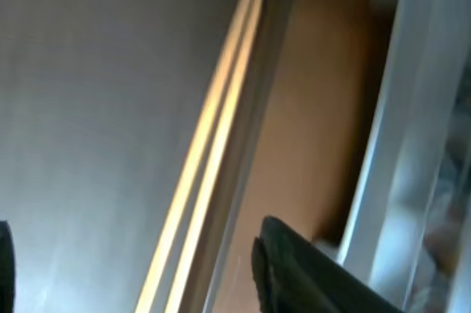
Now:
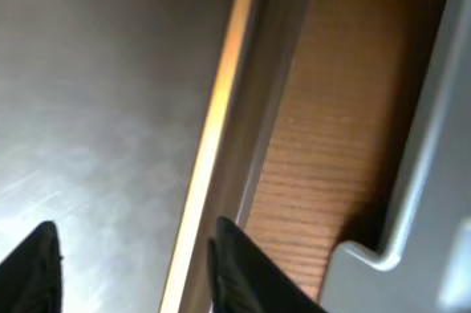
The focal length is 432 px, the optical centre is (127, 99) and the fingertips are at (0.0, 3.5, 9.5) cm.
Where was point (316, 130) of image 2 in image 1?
[292, 154]
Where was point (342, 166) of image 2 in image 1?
[313, 183]
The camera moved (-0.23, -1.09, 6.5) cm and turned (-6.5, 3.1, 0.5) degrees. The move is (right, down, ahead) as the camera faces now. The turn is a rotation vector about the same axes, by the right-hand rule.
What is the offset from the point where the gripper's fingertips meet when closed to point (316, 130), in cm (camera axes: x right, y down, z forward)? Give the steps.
In image 1: (292, 154)
Lens distortion: small
Without the rotation = (292, 154) rotated by (6.5, -3.1, -0.5) degrees = (265, 103)
Parallax in x = 265 − 316 = -51 px
Pixels from centre = 265 − 127 = 138 px
Depth = (focal length × move right − pixels from centre × move ahead) / parallax = (432 × (-0.23) − 138 × 6.5) / (-51) = (-99.36 − 897) / (-51) = -996.36 / (-51) = 19.5 cm
Right of the camera = (x − centre x) × depth / focal length = (316 − 127) × 19.5 / 432 = 8.5 cm
Down from the camera = (y − centre y) × depth / focal length = (130 − 99) × 19.5 / 432 = 1.4 cm
From the fingertips = (right, down, depth) − fingertips = (8.5, 1.4, 19.5) − (0.0, 3.5, 9.5) = (8.5, -2.1, 10.0) cm
Would closing now pinch that exact spot? no
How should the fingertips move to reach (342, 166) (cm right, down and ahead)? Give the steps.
In image 1: (313, 183)
Lens distortion: small
Without the rotation = (313, 183) rotated by (6.5, -3.1, -0.5) degrees = (284, 130)
Parallax in x = 284 − 342 = -58 px
Pixels from centre = 284 − 127 = 157 px
Depth = (focal length × move right − pixels from centre × move ahead) / parallax = (432 × (-0.23) − 157 × 6.5) / (-58) = (-99.36 − 1020.5) / (-58) = -1119.86 / (-58) = 19.3 cm
Right of the camera = (x − centre x) × depth / focal length = (342 − 127) × 19.3 / 432 = 9.6 cm
Down from the camera = (y − centre y) × depth / focal length = (166 − 99) × 19.3 / 432 = 3.0 cm
From the fingertips = (right, down, depth) − fingertips = (9.6, 3.0, 19.3) − (0.0, 3.5, 9.5) = (9.6, -0.5, 9.8) cm
Would closing now pinch that exact spot? no
